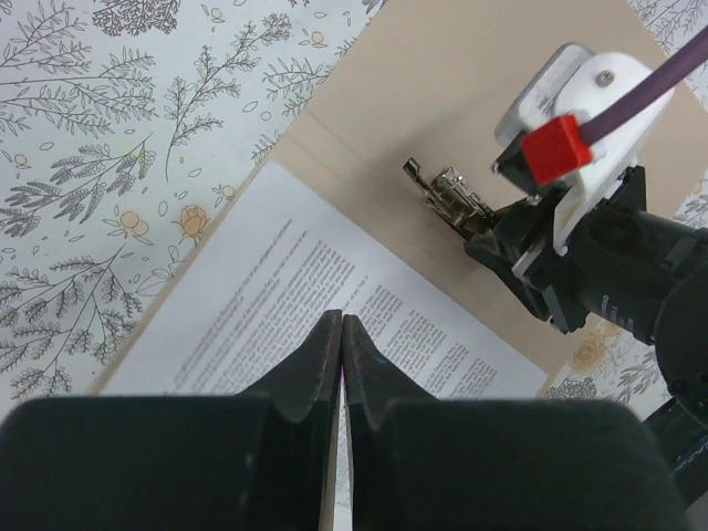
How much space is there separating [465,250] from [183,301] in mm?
204

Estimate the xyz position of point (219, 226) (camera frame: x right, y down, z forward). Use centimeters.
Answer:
(-8.3, -2.9, 28.7)

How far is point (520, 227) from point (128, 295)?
0.239 meters

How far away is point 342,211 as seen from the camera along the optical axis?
0.306 m

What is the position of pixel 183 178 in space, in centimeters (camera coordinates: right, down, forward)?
(-10.4, -5.8, 27.7)

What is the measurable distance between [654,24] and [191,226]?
39.5 centimetres

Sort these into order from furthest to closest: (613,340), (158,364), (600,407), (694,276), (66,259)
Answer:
(613,340) → (158,364) → (66,259) → (694,276) → (600,407)

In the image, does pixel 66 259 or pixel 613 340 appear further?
pixel 613 340

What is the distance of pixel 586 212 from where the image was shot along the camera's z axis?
200 mm

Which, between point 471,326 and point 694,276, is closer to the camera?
point 694,276

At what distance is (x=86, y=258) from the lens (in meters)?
0.270

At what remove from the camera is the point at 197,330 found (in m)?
0.294

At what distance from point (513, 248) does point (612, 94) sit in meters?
0.076

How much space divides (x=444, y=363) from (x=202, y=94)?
261mm

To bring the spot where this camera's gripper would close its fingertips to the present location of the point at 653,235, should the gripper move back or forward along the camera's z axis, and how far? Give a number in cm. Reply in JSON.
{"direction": "forward", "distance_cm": 4.5}

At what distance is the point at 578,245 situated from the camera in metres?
0.208

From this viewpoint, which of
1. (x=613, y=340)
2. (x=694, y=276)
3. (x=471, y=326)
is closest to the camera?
(x=694, y=276)

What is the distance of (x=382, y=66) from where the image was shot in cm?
29.7

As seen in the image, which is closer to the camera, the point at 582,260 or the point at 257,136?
the point at 582,260

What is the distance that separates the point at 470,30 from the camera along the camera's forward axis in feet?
1.014

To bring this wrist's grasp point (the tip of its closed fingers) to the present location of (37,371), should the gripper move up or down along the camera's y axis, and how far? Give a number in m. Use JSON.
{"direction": "down", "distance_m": 0.047}

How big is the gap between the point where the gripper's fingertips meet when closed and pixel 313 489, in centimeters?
9.1

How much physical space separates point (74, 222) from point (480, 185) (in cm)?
28.0

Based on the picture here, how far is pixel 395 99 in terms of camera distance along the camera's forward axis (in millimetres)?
303

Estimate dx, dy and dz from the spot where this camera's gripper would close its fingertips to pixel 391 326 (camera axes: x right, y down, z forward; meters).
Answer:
(0.036, 0.025, 0.179)

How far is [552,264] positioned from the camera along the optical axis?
206mm

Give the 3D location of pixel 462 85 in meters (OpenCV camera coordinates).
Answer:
(0.086, -0.134, 0.314)
